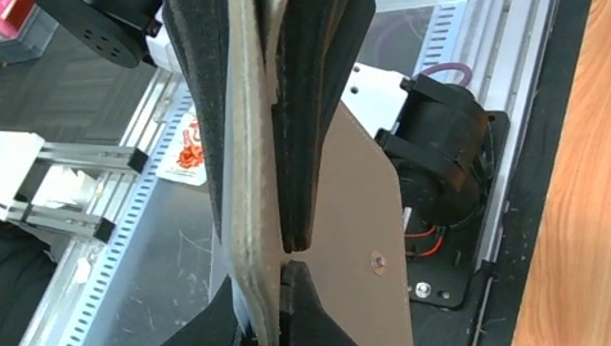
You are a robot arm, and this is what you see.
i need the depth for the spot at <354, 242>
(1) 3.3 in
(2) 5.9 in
2
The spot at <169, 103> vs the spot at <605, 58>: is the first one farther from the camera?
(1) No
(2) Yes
2
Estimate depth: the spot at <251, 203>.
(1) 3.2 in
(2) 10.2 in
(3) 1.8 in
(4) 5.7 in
1
